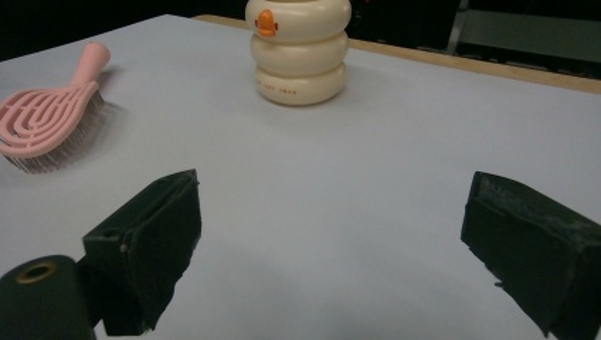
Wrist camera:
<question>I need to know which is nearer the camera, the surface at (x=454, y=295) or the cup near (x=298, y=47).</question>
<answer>The surface at (x=454, y=295).</answer>
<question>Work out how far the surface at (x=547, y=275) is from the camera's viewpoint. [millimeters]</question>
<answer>61 millimeters.</answer>
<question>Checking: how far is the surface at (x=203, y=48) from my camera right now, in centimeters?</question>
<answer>47.3 centimeters.</answer>
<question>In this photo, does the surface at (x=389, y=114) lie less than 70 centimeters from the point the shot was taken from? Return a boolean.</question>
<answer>True</answer>
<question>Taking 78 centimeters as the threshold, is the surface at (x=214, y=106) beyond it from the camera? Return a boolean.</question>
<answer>False</answer>
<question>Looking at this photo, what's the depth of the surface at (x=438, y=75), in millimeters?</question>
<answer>371 millimeters.</answer>
